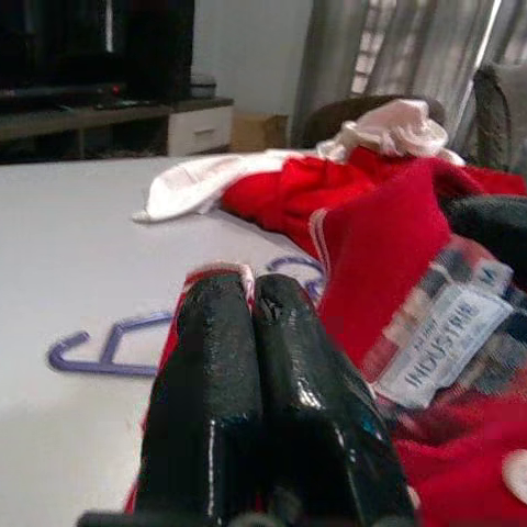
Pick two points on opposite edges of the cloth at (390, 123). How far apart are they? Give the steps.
True size ~ 6.1 cm
Edges: (390, 155), (391, 101)
Size in pixels = sqrt((391 - 390)**2 + (155 - 101)**2) = 54 px
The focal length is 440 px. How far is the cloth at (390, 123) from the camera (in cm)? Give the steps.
Depth = focal length * true size / size in pixels = 440 * 6.1 / 54 = 49.7 cm
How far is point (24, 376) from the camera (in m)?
0.260
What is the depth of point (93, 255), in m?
0.408
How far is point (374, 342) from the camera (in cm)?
15.8
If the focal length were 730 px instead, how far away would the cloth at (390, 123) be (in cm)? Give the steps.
Depth = focal length * true size / size in pixels = 730 * 6.1 / 54 = 82.5 cm
